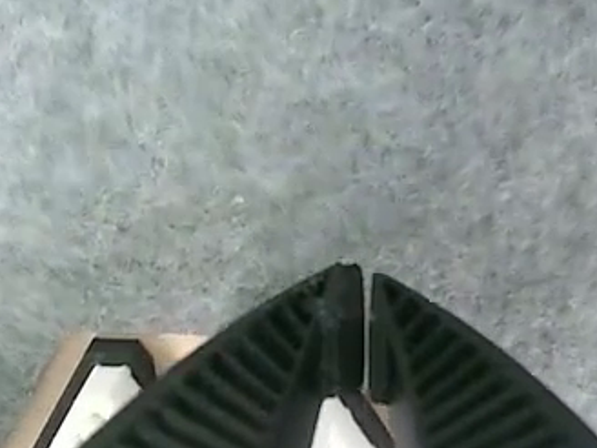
Looking at the surface at (355, 10) and the surface at (519, 345), the one further back is the surface at (519, 345).
The surface at (181, 104) and the surface at (13, 4) sit about 45 millimeters from each other.
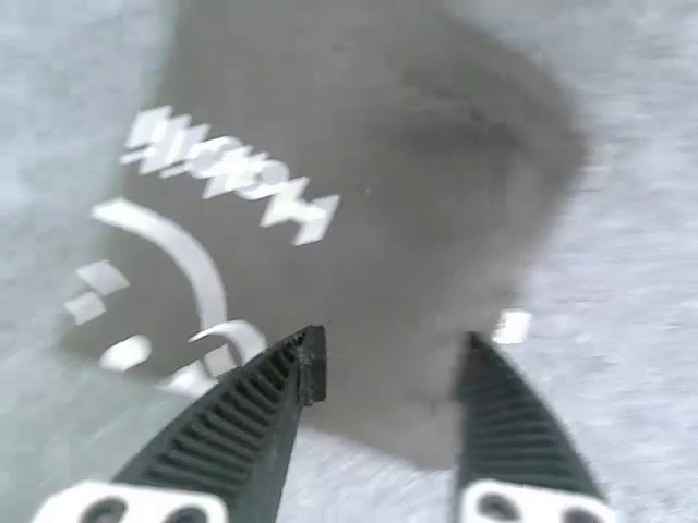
Looking at the surface at (412, 80) and the surface at (645, 290), the one further back is the surface at (645, 290).
The surface at (357, 497) and the surface at (116, 126) sit about 191 millimeters from each other.
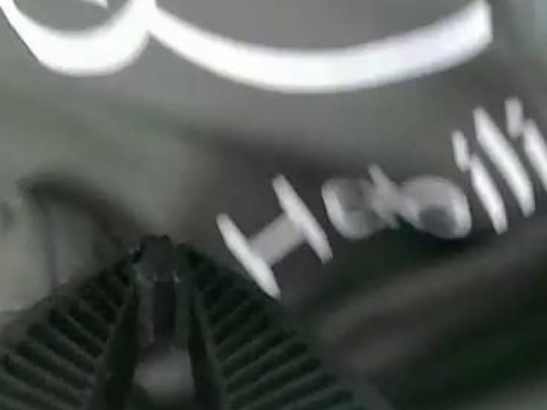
Looking at the surface at (278, 129) and the surface at (54, 336), the one further back is the surface at (278, 129).
The surface at (54, 336) and the surface at (171, 113) sit about 57 millimeters from each other.
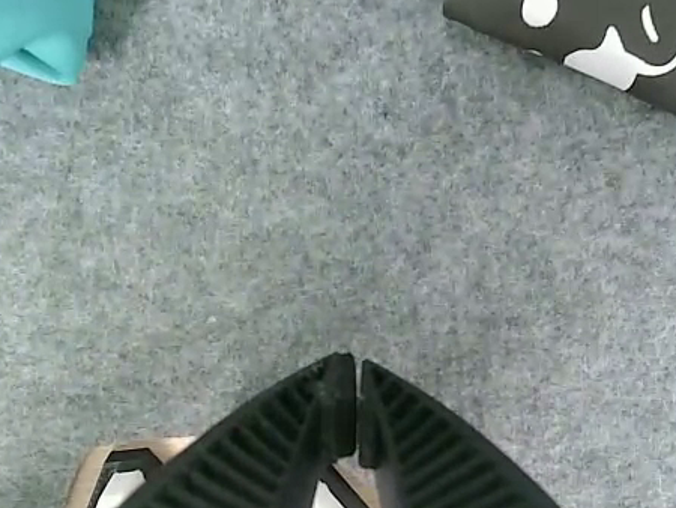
Looking at the surface at (529, 466) and the surface at (233, 472), the one further back is the surface at (529, 466).
The surface at (15, 343) and the surface at (377, 310) sit about 120 millimeters from each other.
